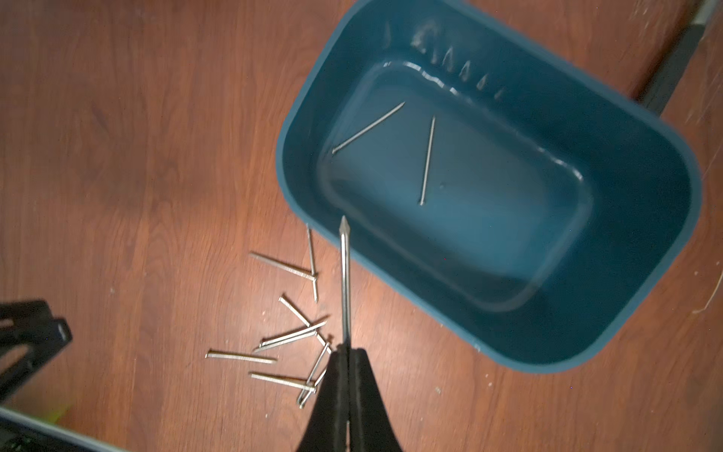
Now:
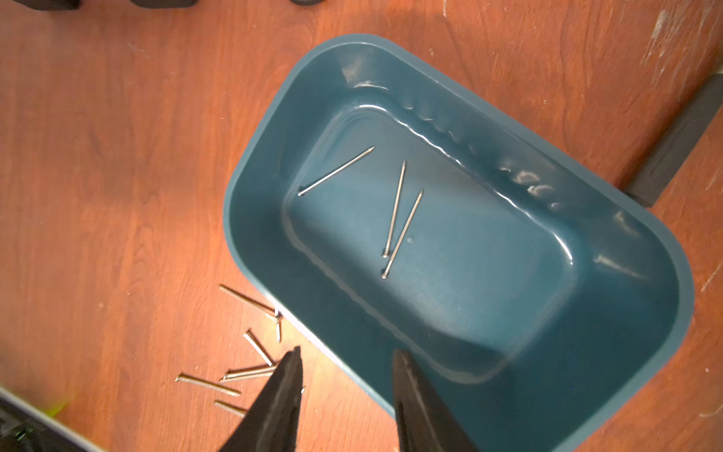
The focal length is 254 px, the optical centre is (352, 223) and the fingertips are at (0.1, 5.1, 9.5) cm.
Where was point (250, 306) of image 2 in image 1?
[284, 269]
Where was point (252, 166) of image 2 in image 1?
[301, 114]
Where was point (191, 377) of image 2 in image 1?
[221, 352]
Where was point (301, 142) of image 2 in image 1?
[336, 99]
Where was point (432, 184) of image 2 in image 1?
[459, 135]
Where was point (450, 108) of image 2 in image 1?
[489, 52]
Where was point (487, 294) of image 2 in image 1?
[512, 229]
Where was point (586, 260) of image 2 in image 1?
[599, 188]
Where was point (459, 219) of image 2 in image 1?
[483, 165]
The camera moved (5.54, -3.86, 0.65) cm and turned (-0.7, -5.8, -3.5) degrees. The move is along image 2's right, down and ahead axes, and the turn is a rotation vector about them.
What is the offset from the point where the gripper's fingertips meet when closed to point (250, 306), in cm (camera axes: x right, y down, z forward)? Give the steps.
Match in image 1: (284, 269)
Lens distortion: small
Without the rotation = (284, 269) rotated by (0.7, 5.8, 3.5) degrees = (309, 261)
Parallax in x = 309 − 250 = 59 px
Pixels from centre = 309 − 352 = -43 px
Depth = (focal length × move right − pixels from centre × move ahead) / parallax = (254 × 5.54 − (-43) × 0.65) / 59 = (1407.16 − (-27.95)) / 59 = 1435.11 / 59 = 24.3 cm
Right of the camera ≈ -9.8 cm
Down from the camera ≈ 7.4 cm
Offset = (right, down, depth) − fingertips = (-9.8, 7.4, 24.3) − (0.1, 5.1, 9.5) = (-9.9, 2.3, 14.8) cm
If I closed now, would that point be between the fingertips? no
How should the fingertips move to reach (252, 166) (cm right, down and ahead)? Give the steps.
Match in image 1: (301, 114)
Lens distortion: small
Without the rotation = (301, 114) rotated by (0.7, 5.8, 3.5) degrees = (334, 110)
Parallax in x = 334 − 252 = 82 px
Pixels from centre = 334 − 352 = -18 px
Depth = (focal length × move right − pixels from centre × move ahead) / parallax = (254 × 5.54 − (-18) × 0.65) / 82 = (1407.16 − (-11.7)) / 82 = 1418.86 / 82 = 17.3 cm
Right of the camera ≈ -6.8 cm
Down from the camera ≈ -3.7 cm
Offset = (right, down, depth) − fingertips = (-6.8, -3.7, 17.3) − (0.1, 5.1, 9.5) = (-6.9, -8.8, 7.8) cm
If I closed now, would that point be between the fingertips? no
